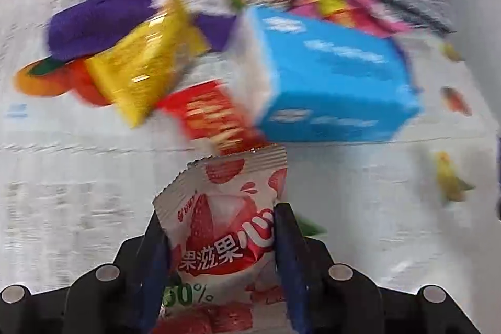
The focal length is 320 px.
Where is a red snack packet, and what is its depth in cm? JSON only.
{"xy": [212, 117], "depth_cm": 21.2}
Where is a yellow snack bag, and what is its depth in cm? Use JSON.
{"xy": [144, 60], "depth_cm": 20.5}
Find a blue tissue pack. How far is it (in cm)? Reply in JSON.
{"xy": [333, 80], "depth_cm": 21.4}
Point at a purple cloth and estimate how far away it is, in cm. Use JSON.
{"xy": [108, 12], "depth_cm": 21.9}
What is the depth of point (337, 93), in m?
0.21
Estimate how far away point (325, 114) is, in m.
0.23
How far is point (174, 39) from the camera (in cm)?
21.0
